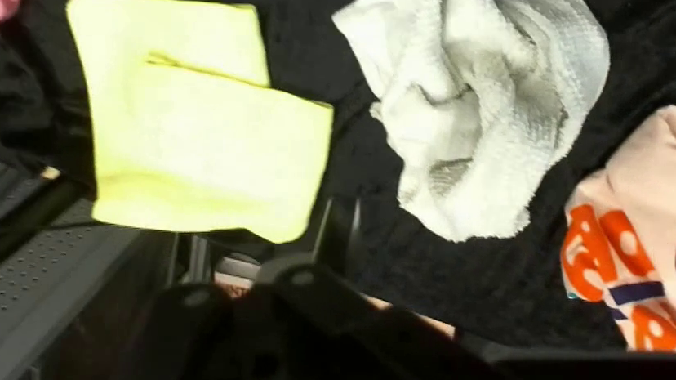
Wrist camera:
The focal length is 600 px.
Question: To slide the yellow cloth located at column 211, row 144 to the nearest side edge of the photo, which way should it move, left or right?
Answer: Left

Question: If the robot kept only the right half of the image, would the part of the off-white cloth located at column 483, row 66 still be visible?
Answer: Yes

